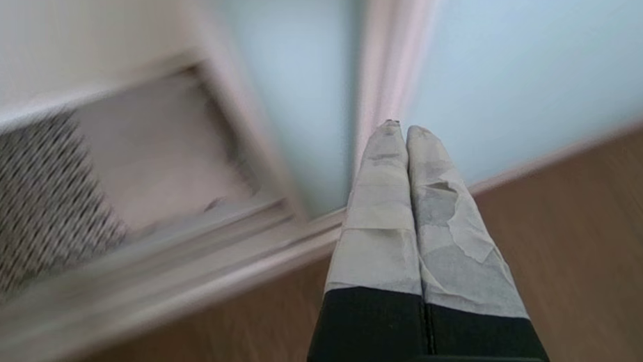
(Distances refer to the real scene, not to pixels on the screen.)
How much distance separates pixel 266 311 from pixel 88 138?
1.289 ft

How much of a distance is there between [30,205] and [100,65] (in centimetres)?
44.3

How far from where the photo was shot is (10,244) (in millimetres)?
642

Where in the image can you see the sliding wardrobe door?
[575,24]

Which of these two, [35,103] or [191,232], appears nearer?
[35,103]

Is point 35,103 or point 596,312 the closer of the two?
point 35,103

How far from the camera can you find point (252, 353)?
0.78m

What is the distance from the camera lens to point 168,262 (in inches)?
29.66

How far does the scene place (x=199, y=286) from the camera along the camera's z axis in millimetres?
743

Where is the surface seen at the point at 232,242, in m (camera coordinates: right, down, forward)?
(-0.145, 0.101, 0.759)

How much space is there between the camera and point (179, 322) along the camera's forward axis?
79.6 cm

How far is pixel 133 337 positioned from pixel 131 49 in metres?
0.63

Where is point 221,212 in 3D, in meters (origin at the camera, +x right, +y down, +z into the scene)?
(-0.163, 0.052, 0.762)

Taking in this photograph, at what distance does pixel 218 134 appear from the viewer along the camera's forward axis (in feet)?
2.28

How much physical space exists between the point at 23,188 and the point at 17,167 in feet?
0.10

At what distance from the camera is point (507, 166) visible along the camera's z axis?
0.74 metres

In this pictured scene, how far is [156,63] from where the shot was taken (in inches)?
12.01
